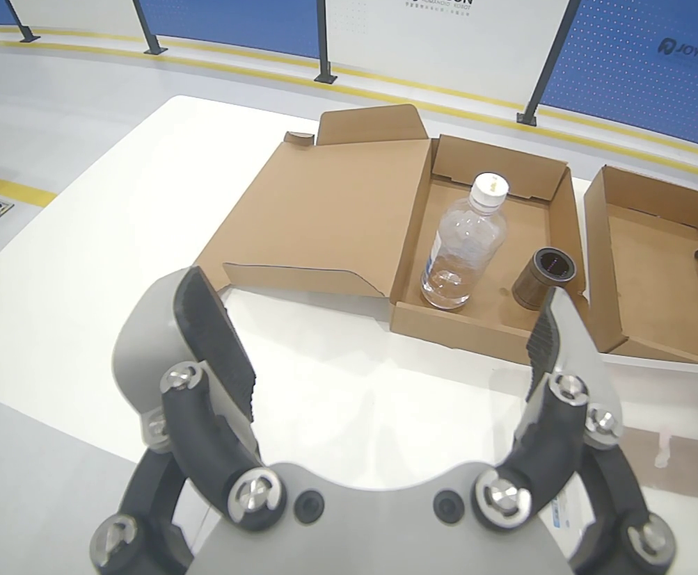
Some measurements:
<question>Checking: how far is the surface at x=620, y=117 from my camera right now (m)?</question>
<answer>1.886</answer>
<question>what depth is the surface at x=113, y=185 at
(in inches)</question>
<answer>21.5</answer>
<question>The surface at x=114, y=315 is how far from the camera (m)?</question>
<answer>0.422</answer>
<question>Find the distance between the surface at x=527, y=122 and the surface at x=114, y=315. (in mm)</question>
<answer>2441</answer>
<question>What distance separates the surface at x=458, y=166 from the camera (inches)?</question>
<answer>20.3</answer>
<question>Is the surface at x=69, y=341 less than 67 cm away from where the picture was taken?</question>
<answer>Yes</answer>
